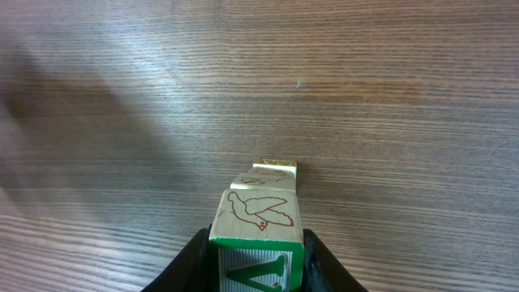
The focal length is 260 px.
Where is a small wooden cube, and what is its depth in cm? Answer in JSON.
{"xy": [256, 244], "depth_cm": 8.0}
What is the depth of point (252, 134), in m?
0.211
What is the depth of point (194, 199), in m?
0.223
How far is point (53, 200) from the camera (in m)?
0.244
